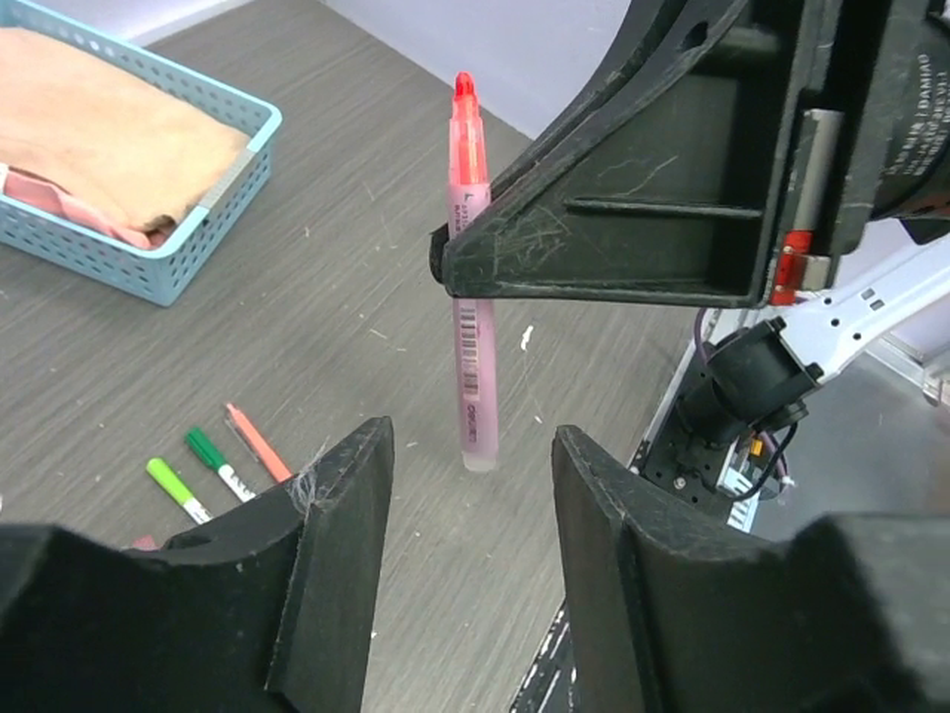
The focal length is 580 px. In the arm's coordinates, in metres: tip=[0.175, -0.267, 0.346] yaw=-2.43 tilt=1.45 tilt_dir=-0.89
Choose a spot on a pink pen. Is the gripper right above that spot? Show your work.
Pink pen: at (469, 189)
Spot straight below the gripper: (454, 445)
Offset right in the image ≈ -0.010 m (as if seen from straight overhead; perspective puts the point's pixel right of the landing spot)
Offset up in the image ≈ 0.044 m
Image right, in the arm's axes = (cos(yaw), sin(yaw)) = (cos(-2.43), sin(-2.43)) = (-0.757, -0.653)
Image up, in the arm's axes = (-sin(yaw), cos(yaw)) = (0.653, -0.757)
Move = offset right · image right + offset up · image up = -0.010 · (-0.757, -0.653) + 0.044 · (0.653, -0.757) = (0.036, -0.027) m
Target = tip + move = (0.175, -0.267) + (0.036, -0.027) = (0.211, -0.294) m
Distance to move = √(0.036² + (-0.027)²) = 0.045 m
Lined up (within 0.02 m)? 0.045 ≥ 0.02, so no
